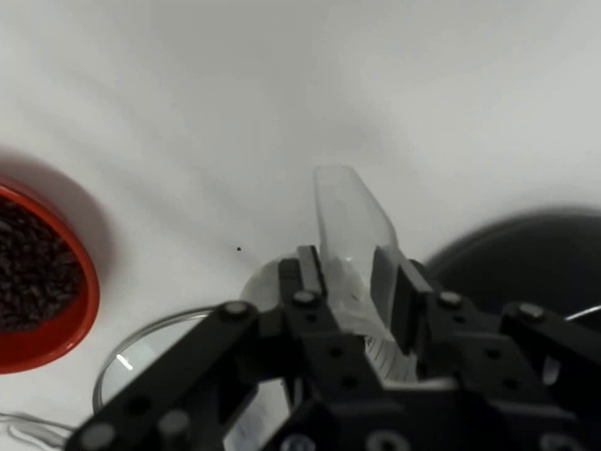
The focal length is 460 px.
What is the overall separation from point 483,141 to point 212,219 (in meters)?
0.20

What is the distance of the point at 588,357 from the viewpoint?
0.360ft

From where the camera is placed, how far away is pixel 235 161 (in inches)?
12.08

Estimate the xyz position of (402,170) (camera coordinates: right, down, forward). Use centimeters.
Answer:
(7.1, -3.9, 33.2)

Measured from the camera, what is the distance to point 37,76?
0.838 feet

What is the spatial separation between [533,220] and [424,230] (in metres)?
0.08

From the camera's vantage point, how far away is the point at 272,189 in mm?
323

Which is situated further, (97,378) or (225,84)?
(97,378)

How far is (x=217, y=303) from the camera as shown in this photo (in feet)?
1.23

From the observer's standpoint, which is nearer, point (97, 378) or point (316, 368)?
point (316, 368)

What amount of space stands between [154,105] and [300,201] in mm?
120

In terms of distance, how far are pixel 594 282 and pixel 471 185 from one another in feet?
0.33

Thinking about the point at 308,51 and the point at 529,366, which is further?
the point at 308,51

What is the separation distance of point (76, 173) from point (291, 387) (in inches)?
9.39

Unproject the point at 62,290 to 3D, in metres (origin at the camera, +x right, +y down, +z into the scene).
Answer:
(-0.163, 0.045, 0.301)

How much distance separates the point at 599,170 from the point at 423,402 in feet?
1.12

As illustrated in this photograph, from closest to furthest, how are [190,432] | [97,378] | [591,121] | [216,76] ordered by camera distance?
[190,432], [216,76], [591,121], [97,378]

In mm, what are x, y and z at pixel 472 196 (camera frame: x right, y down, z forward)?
(128, -21, 356)

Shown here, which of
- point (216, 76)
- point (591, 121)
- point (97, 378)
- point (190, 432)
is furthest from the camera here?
point (97, 378)

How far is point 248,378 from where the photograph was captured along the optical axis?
11.7cm

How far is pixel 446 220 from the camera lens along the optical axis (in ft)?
1.20

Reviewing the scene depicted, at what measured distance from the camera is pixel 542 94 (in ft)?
1.04

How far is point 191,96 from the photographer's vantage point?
277mm
